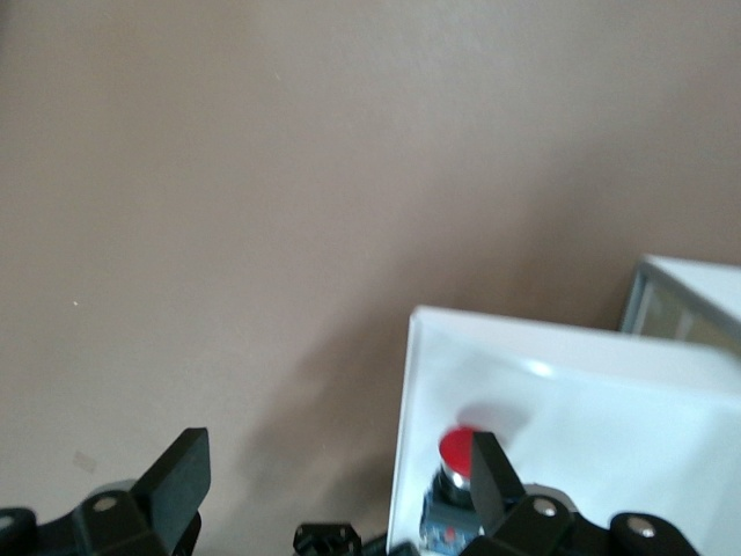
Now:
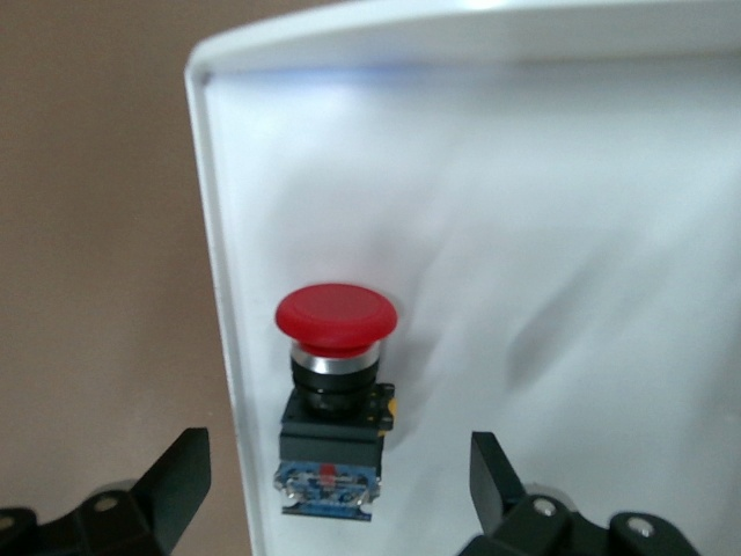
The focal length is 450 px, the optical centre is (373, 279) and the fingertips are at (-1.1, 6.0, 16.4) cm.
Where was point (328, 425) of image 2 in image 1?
[454, 508]
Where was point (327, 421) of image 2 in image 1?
[454, 505]
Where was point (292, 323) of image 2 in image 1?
[445, 451]
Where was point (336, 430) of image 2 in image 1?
[458, 512]
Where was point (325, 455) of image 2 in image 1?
[450, 523]
